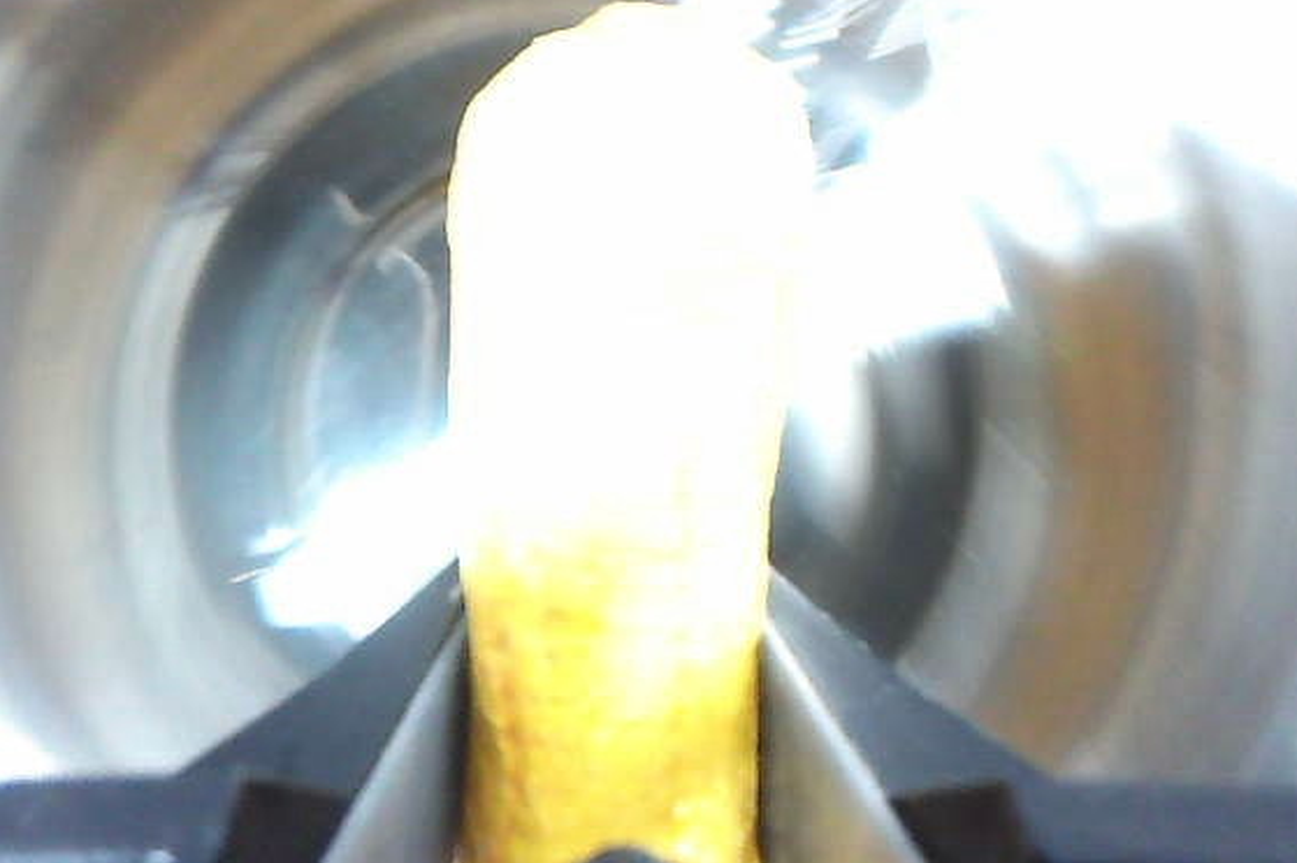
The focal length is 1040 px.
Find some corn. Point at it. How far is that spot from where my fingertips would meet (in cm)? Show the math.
Where the fingertips would meet: pixel (606, 579), depth ≈ 13.4 cm
Corn: pixel (625, 453), depth ≈ 9.9 cm
Forward = object depth - fingertip depth = 9.9 - 13.4 = -3.5 cm
Right of the fingertips ≈ 0.2 cm
Down from the fingertips ≈ -1.9 cm
Straight-line distance = √(forward² + right² + down²) = √((-3.5)² + 0.2² + (-1.9)²) = 4.0 cm
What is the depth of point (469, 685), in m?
0.11
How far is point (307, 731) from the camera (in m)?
0.09
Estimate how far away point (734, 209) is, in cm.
9.7
